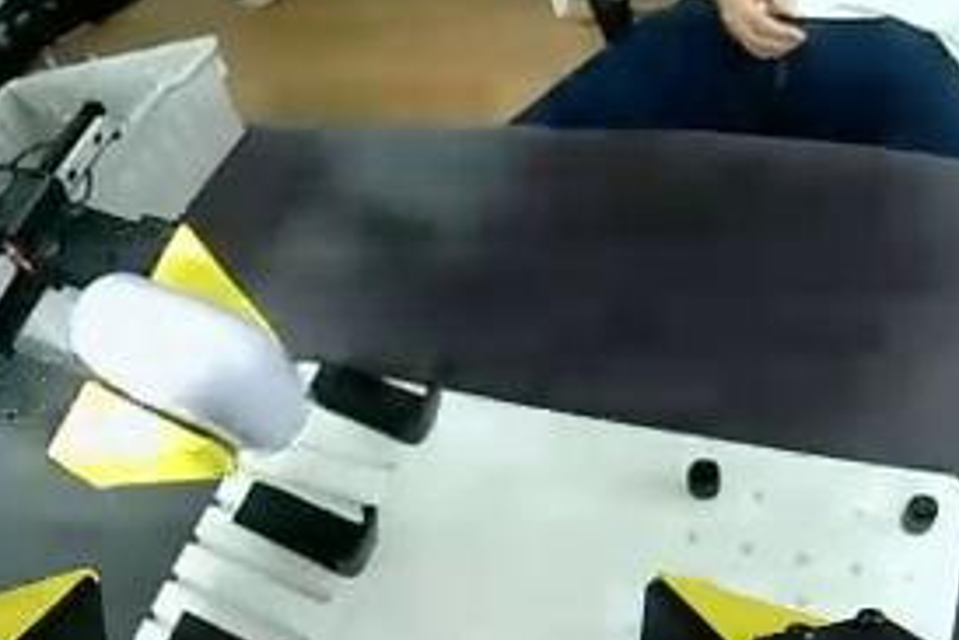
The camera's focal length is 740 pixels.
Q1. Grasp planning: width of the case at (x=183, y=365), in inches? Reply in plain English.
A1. Measured across, the case at (x=183, y=365) comes to 1.0 inches.

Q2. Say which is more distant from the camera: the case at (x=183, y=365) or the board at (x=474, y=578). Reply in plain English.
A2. Comparing the case at (x=183, y=365) with the board at (x=474, y=578), the object at greater depth is the board.

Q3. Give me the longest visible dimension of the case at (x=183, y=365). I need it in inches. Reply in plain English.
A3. The estimated length of the case at (x=183, y=365) is 2.2 inches.

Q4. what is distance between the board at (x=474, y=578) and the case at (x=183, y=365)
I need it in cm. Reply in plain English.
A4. The estimated distance from the case at (x=183, y=365) to the board at (x=474, y=578) is 15.5 centimetres.

